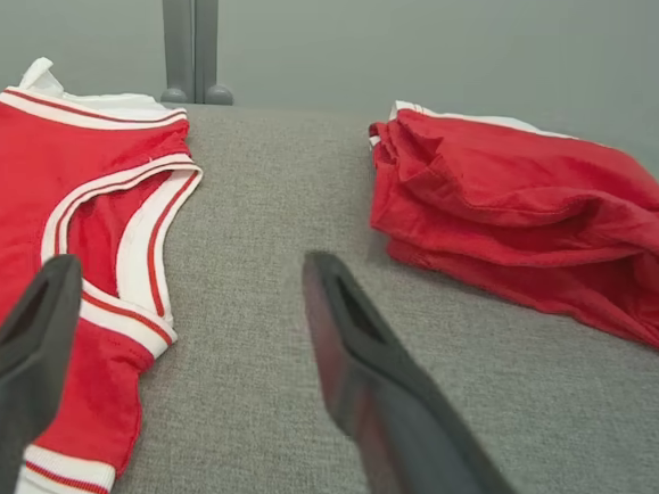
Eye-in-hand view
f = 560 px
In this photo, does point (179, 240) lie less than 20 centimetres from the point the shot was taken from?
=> No.
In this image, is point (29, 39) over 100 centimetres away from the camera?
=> No.
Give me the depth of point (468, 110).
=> Somewhere near 79.3 centimetres.
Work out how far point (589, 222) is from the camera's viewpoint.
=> Close to 28.6 centimetres.
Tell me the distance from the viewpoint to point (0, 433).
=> I'd estimate 6.4 centimetres.
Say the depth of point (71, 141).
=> I'd say 34.7 centimetres.
